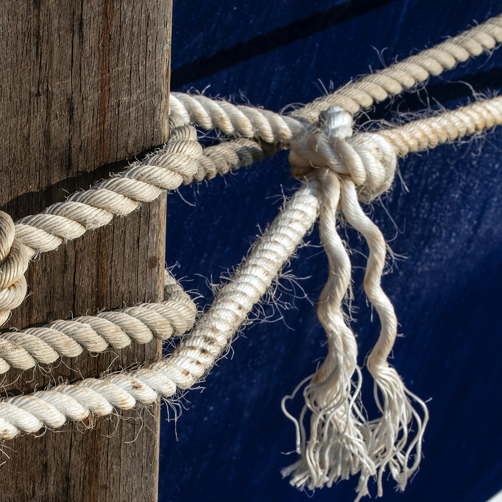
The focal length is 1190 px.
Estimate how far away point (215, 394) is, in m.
1.23
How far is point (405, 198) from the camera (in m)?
1.29
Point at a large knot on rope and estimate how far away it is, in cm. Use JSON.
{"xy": [340, 372], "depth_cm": 95.0}
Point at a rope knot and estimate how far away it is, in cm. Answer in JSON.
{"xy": [345, 154], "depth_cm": 92.0}
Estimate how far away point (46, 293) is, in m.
0.81
